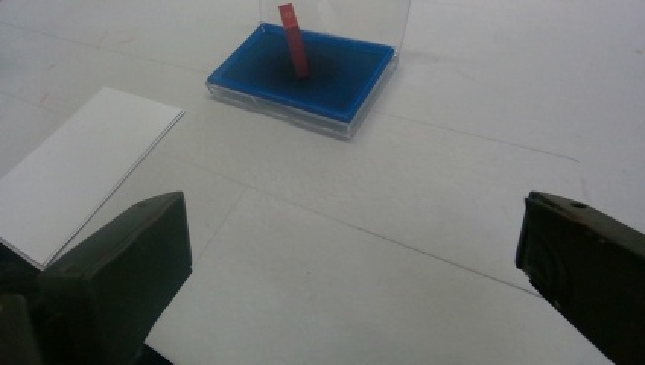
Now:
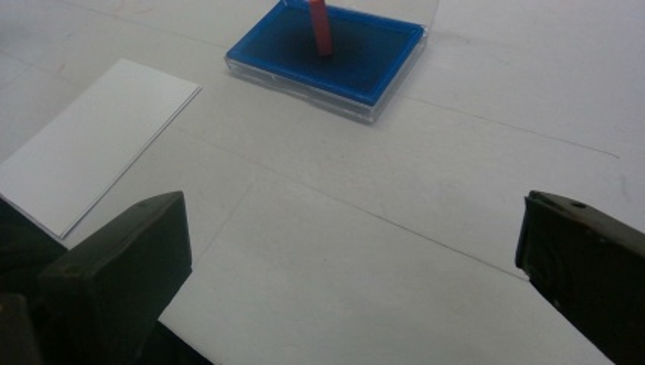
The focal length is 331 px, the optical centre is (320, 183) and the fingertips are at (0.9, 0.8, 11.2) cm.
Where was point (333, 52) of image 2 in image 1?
[310, 74]
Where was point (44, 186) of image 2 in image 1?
[28, 214]
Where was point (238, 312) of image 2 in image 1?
[225, 330]
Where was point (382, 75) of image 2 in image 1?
[357, 93]
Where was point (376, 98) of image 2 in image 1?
[352, 115]
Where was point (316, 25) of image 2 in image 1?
[292, 49]
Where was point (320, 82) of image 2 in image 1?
[298, 103]
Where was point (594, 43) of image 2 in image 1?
[550, 58]
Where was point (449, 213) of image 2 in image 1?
[427, 222]
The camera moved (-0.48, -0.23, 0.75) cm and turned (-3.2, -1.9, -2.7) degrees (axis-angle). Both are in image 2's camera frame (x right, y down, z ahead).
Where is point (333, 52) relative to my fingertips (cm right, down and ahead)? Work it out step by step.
Match in image 1: (310, 74)
Lens distortion: small
Corrected for the turn = (310, 74) rotated by (3.2, 1.9, 2.7) degrees = (327, 53)
Shift in x = 327 − 333 = -6 px, too small to triangulate
Depth ≈ 24.5 cm
Right of the camera = (x − centre x) × depth / focal length = (333 − 320) × 24.5 / 331 = 1.0 cm
Down from the camera = (y − centre y) × depth / focal length = (52 − 183) × 24.5 / 331 = -9.7 cm
Offset = (right, down, depth) − fingertips = (1.0, -9.7, 24.5) − (0.9, 0.8, 11.2) = (0.1, -10.5, 13.3) cm
Between the fingers? no
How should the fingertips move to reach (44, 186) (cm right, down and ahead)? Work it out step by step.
Match in image 1: (28, 214)
Lens distortion: small
Corrected for the turn = (28, 214) rotated by (3.2, 1.9, 2.7) degrees = (47, 182)
Shift in y = 182 − 186 = -4 px, too small to triangulate
Depth ≈ 24.4 cm
Right of the camera ≈ -20.6 cm
Down from the camera ≈ 0.2 cm
Offset = (right, down, depth) − fingertips = (-20.6, 0.2, 24.4) − (0.9, 0.8, 11.2) = (-21.5, -0.6, 13.2) cm
Between the fingers? no
